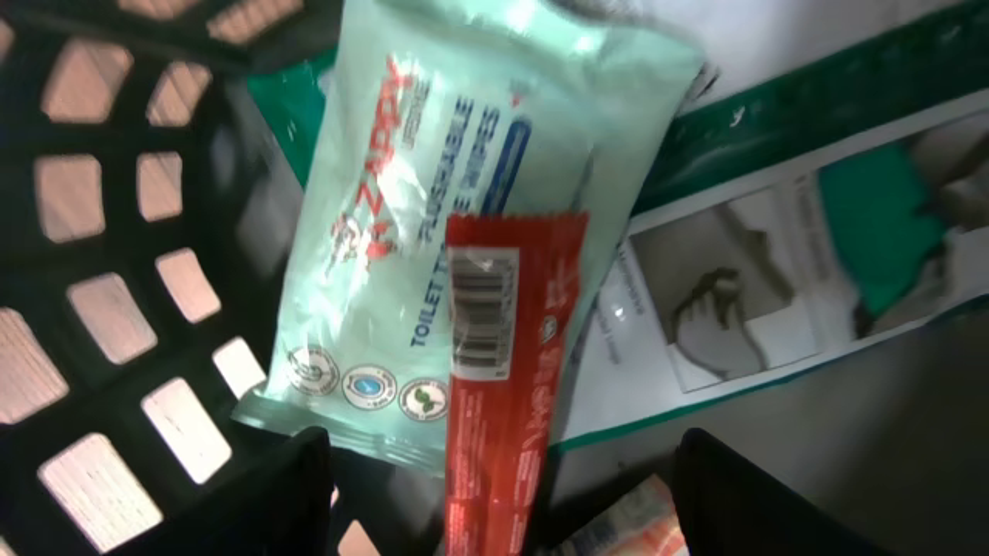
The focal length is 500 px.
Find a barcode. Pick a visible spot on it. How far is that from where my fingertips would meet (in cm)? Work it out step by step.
Where the fingertips would meet: at (494, 455), depth ≈ 9.5 cm
Barcode: at (482, 264), depth ≈ 11.1 cm
Ahead = object depth − fingertip depth = 11.1 − 9.5 = 1.6 cm
Right of the fingertips ≈ -0.3 cm
Down from the fingertips ≈ -3.7 cm
Distance = √(ahead² + right² + down²) = √(1.6² + (-0.3)² + (-3.7)²) = 4.0 cm
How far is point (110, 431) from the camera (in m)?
0.109
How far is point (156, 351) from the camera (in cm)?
12.4
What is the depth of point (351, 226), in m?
0.119
